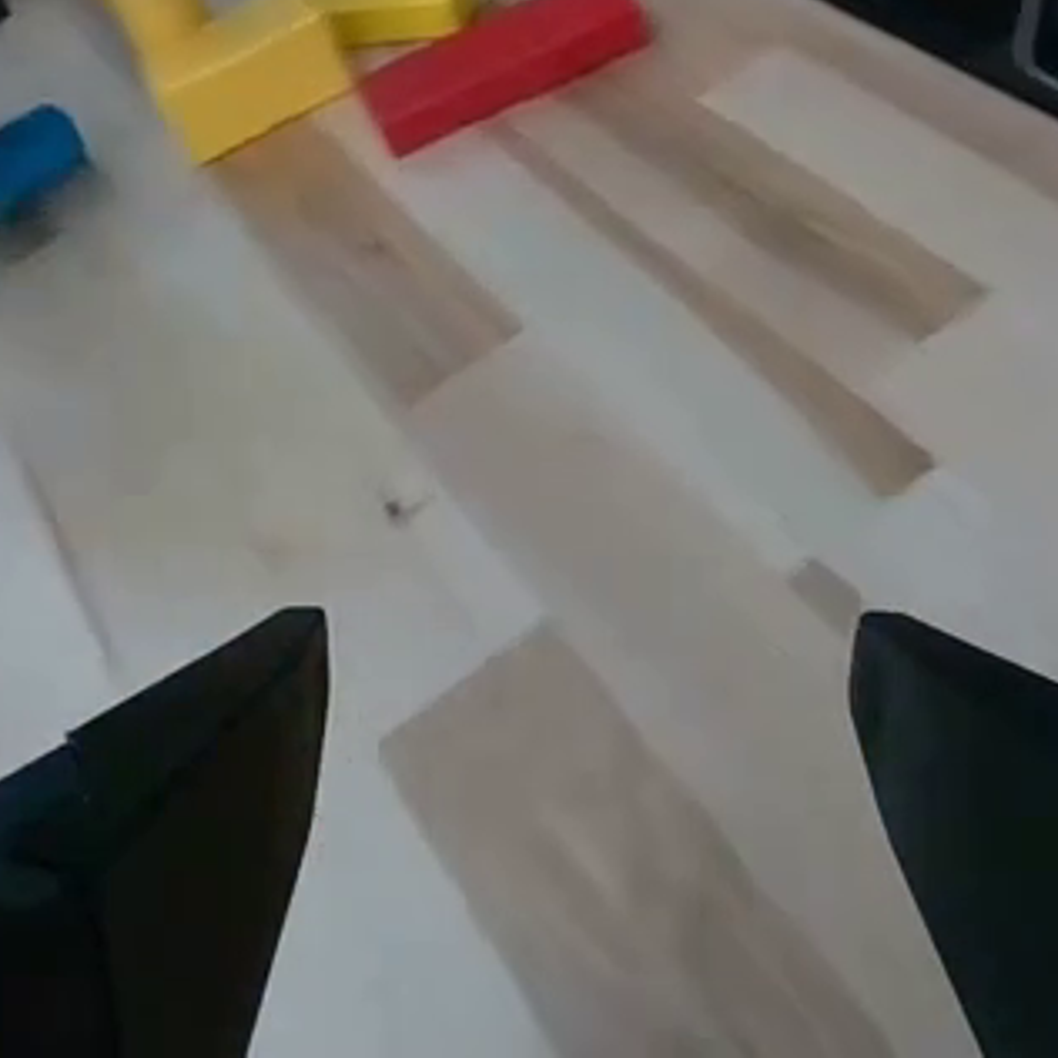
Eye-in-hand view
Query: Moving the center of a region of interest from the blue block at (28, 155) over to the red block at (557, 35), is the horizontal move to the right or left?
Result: Right
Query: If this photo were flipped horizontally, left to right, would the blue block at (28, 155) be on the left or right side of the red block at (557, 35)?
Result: Right
